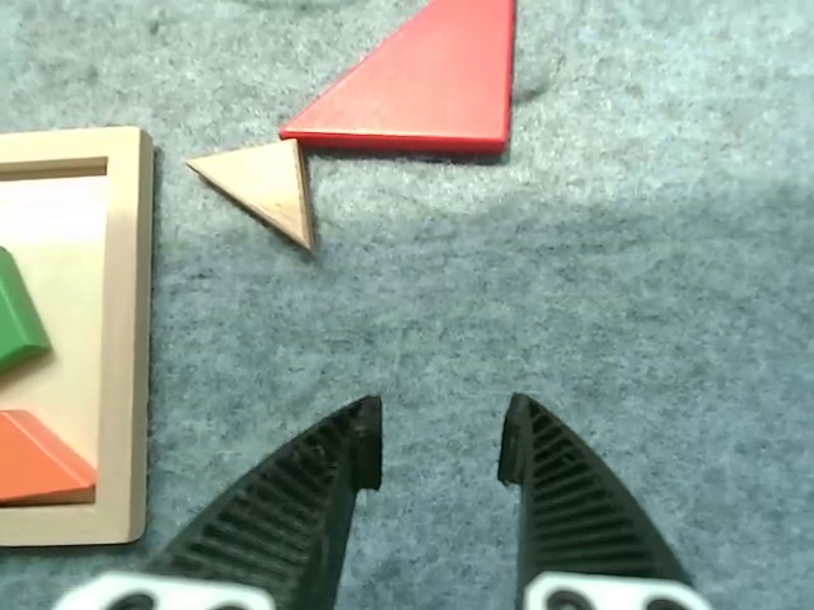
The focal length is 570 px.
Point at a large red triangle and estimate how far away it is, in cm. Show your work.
Location: (430, 92)
Opposite edges: (395, 151), (398, 29)
Size in pixels = sqrt((398 - 395)**2 + (151 - 29)**2) = 122 px
Actual size ~ 3.7 cm
Depth = focal length * actual size / size in pixels = 570 * 3.7 / 122 = 17.3 cm
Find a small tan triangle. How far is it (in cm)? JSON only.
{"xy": [261, 177], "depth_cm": 16.8}
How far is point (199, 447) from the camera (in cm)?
16.7
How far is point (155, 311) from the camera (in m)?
0.175
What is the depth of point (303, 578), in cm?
7.8
